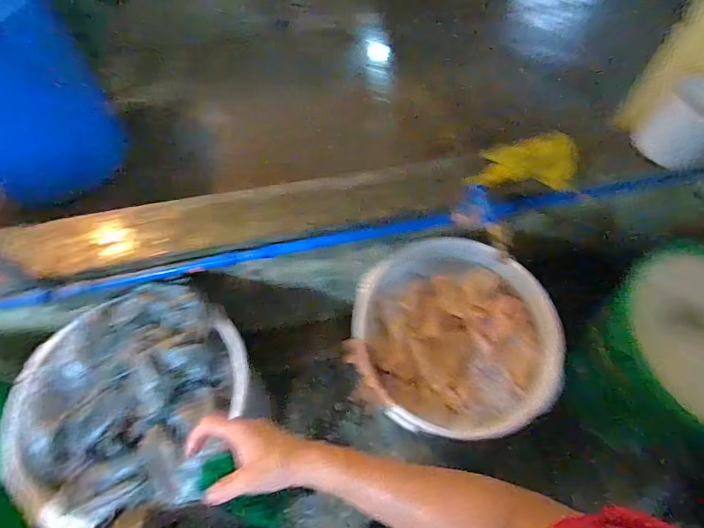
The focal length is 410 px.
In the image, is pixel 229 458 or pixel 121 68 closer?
pixel 229 458

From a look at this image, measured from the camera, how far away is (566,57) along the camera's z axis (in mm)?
1050

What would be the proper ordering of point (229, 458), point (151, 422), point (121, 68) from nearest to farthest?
point (229, 458) → point (151, 422) → point (121, 68)

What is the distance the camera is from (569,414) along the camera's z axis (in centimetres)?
84.3

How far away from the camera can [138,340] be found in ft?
2.895

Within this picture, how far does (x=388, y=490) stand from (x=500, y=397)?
558 mm

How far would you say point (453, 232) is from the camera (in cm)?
102.1

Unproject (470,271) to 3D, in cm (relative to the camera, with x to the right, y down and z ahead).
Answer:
(29.2, 1.5, 99.6)

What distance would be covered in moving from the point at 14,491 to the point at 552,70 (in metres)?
1.526

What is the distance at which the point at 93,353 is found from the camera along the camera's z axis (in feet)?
2.940

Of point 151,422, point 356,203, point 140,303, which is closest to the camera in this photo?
point 151,422

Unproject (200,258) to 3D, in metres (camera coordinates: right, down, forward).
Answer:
(-0.365, -0.017, 1.028)

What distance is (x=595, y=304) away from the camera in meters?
1.025

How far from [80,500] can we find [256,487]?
0.562 metres

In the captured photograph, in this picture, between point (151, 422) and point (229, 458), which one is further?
point (151, 422)

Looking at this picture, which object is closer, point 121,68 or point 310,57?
point 121,68

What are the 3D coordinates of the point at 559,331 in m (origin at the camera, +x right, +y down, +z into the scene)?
(0.450, 0.142, 0.878)

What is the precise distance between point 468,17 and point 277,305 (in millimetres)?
1147

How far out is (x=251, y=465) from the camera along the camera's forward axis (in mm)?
449

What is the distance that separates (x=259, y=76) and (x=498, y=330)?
1607mm

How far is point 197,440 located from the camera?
1.587 ft

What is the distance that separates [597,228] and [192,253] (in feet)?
3.142

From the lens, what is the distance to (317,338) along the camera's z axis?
1293 mm
